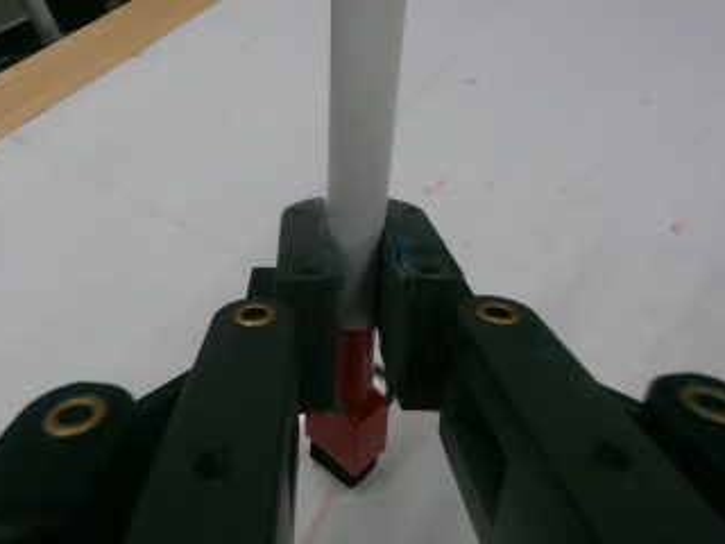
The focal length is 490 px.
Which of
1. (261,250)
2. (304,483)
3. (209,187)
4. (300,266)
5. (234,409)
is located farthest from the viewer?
(209,187)

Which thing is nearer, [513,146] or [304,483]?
[304,483]

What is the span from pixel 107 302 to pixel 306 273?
0.358 ft

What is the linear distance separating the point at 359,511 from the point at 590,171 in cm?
15.0

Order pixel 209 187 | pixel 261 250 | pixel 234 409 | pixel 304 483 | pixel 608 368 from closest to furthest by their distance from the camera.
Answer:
pixel 234 409 → pixel 304 483 → pixel 608 368 → pixel 261 250 → pixel 209 187

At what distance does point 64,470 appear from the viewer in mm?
48

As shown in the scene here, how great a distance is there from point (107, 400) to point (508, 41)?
0.845ft

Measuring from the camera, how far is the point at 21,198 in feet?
0.618

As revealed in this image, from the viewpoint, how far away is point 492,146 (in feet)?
0.668

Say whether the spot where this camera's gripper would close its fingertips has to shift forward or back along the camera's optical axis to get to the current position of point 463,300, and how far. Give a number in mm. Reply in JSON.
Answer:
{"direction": "back", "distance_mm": 29}

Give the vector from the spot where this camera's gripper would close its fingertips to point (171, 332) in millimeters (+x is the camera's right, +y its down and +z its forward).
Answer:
(-56, 23, 42)

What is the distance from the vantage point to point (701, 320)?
15.2 cm

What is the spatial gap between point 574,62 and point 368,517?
8.80 inches

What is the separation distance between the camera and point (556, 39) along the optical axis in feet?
0.834

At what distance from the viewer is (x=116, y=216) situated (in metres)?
0.181

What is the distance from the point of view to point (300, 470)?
0.392 ft

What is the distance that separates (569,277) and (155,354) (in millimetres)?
132

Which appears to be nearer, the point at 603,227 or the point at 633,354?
the point at 633,354

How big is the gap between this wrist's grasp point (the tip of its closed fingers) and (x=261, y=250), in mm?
70

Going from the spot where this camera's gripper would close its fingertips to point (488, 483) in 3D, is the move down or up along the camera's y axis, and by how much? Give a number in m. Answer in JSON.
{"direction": "down", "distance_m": 0.034}

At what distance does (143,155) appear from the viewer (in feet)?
0.669

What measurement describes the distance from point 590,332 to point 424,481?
0.069 m

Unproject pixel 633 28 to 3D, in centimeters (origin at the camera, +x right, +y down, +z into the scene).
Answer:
(13.6, -12.3, 25.9)

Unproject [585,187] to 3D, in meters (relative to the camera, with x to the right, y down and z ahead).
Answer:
(0.082, -0.031, 0.188)

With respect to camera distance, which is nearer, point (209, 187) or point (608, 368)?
point (608, 368)

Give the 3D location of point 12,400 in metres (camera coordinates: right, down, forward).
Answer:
(-0.103, 0.038, 0.136)

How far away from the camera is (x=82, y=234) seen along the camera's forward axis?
0.578ft
